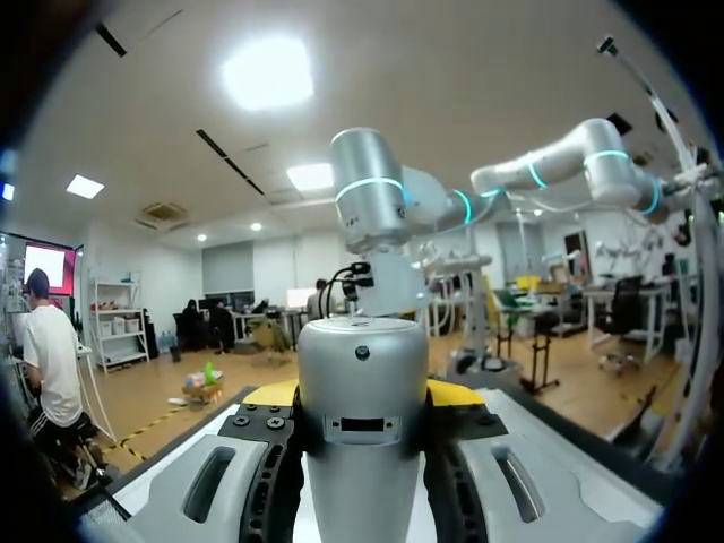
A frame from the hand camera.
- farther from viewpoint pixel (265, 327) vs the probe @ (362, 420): pixel (265, 327)
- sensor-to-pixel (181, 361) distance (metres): 3.12
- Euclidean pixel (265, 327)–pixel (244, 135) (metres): 2.55
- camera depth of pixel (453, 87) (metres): 1.47
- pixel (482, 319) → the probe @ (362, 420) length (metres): 2.14
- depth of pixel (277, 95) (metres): 1.38
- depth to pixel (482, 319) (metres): 1.93
